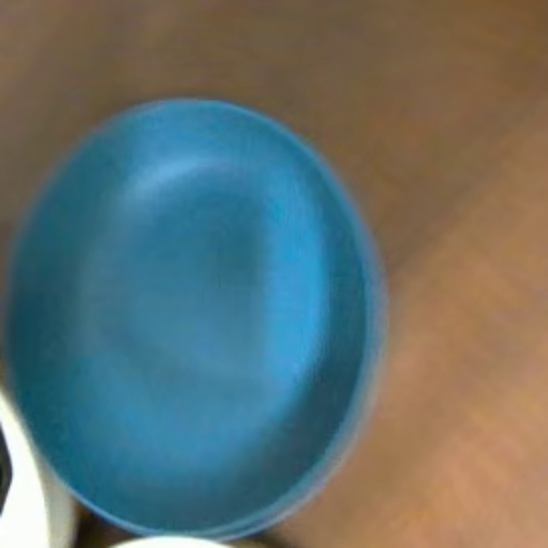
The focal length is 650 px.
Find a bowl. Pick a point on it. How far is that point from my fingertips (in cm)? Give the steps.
Where the fingertips would meet: pixel (318, 441), depth ≈ 9.5 cm
Bowl: pixel (193, 338), depth ≈ 35.2 cm
Ahead = object depth − fingertip depth = 35.2 − 9.5 = 25.7 cm
Right of the fingertips ≈ -6.8 cm
Down from the fingertips ≈ 3.9 cm
Total distance = √(ahead² + right² + down²) = √(25.7² + (-6.8)² + 3.9²) = 26.9 cm
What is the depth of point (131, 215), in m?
0.366
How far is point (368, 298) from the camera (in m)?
0.309
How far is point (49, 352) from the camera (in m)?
0.346
